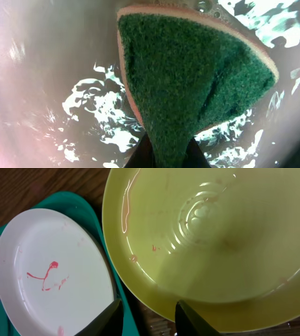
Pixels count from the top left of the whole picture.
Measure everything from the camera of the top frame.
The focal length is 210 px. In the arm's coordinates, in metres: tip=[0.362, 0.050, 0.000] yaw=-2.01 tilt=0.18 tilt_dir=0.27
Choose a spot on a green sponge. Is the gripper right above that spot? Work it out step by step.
Green sponge: pixel (185, 80)
Where the gripper would land: (165, 136)
Gap right in the image ≈ 0.008 m
Gap up in the image ≈ 0.032 m
Image right, in the arm's axes = (cos(yaw), sin(yaw)) = (cos(-2.01), sin(-2.01)) = (-0.425, -0.905)
Image up, in the arm's axes = (-sin(yaw), cos(yaw)) = (0.905, -0.425)
Move = gap right · image right + gap up · image up = 0.008 · (-0.425, -0.905) + 0.032 · (0.905, -0.425) = (0.026, -0.021) m
Goal = tip + move = (0.362, 0.050) + (0.026, -0.021) = (0.388, 0.029) m
Length of the move = √(0.026² + (-0.021)²) = 0.033 m
Lined up (within 0.02 m)? 0.033 ≥ 0.02, so no
